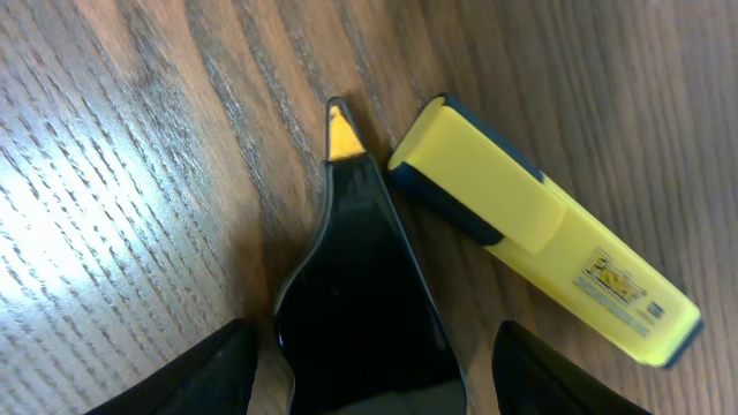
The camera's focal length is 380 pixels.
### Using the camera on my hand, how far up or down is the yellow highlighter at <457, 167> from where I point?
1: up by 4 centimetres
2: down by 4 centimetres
1

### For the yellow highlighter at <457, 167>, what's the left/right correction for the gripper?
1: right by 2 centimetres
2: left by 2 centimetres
1

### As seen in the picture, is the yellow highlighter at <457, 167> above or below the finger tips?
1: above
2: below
1

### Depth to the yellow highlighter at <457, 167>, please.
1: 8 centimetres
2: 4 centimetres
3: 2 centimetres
1

